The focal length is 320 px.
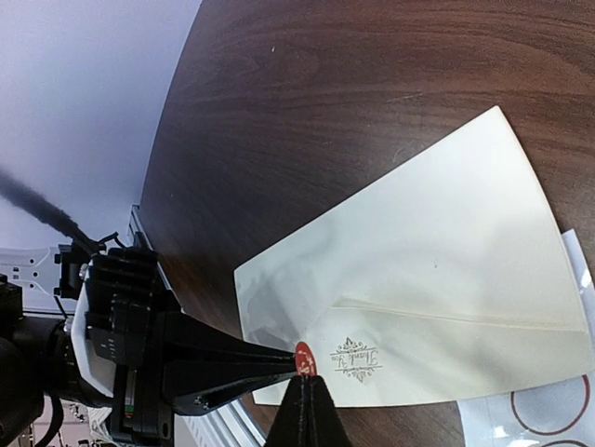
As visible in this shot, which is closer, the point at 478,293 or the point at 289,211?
the point at 478,293

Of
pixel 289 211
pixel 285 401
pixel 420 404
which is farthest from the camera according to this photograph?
pixel 289 211

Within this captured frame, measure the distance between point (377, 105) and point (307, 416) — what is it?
15.1cm

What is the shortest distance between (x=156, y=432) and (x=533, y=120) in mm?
214

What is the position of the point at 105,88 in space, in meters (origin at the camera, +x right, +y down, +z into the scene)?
(-0.381, -0.257, 0.492)

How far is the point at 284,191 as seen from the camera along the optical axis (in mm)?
216

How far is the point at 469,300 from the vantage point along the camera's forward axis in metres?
0.11

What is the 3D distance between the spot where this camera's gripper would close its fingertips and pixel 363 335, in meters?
0.07

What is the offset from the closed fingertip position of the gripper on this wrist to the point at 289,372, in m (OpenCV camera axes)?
(-0.009, 0.031, 0.075)

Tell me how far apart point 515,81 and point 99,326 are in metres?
0.18

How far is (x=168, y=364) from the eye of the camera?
14.1 cm

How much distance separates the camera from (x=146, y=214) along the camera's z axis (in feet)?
1.71

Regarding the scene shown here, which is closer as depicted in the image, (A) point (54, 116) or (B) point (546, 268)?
(B) point (546, 268)

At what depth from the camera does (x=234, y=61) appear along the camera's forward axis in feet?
1.02

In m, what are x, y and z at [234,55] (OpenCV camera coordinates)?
(-0.076, -0.186, 0.316)

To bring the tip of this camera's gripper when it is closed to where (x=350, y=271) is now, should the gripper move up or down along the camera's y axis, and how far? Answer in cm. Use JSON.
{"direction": "up", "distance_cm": 2.8}

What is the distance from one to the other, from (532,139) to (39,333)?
0.28m

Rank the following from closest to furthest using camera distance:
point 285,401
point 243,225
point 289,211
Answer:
1. point 285,401
2. point 289,211
3. point 243,225

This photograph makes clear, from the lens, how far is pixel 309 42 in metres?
0.21

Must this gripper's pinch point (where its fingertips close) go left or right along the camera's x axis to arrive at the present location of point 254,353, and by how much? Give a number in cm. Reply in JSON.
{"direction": "left", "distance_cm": 2.8}

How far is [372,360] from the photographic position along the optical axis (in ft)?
0.48

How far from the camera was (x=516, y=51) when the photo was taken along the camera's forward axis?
103mm

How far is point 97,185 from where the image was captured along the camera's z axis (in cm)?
55.1

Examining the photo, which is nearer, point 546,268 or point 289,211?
point 546,268

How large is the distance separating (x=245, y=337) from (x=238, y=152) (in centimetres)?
15.8

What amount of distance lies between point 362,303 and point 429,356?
45mm

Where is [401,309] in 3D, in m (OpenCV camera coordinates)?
(0.046, 0.041, 0.139)
